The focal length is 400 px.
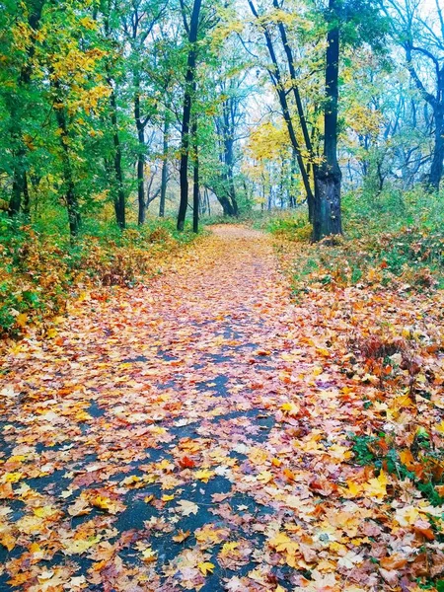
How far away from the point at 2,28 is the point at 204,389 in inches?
335

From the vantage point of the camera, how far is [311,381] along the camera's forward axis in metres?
4.77

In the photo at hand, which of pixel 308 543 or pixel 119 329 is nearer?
pixel 308 543

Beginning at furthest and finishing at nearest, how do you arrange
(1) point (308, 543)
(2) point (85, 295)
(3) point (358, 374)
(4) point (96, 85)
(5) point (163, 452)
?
(4) point (96, 85) → (2) point (85, 295) → (3) point (358, 374) → (5) point (163, 452) → (1) point (308, 543)

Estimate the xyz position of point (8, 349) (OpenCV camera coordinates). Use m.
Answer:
(-3.05, 0.77, 5.77)

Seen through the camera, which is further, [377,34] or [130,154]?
[130,154]

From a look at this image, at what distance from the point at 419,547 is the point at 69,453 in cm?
288

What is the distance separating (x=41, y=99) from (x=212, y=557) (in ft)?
35.4

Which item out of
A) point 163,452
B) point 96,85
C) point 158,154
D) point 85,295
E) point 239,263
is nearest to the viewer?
point 163,452

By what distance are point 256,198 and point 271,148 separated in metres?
21.6

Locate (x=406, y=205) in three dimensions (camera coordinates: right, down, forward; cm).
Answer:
(686, -336, 1507)

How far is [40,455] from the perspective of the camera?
12.0 ft

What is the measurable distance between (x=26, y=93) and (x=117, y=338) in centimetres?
680

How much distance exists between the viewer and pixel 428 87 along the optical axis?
30188 mm

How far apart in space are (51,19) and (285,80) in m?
8.99

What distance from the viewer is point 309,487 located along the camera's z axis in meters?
3.12

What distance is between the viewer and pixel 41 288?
24.2 feet

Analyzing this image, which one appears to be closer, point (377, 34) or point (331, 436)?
point (331, 436)

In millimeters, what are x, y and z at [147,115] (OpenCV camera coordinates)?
(-3683, -8904, 20000)

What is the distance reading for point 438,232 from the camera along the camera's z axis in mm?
9453

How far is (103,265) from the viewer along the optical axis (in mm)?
10055

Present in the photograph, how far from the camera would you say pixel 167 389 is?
4.86m

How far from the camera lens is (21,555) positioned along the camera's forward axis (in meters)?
2.60
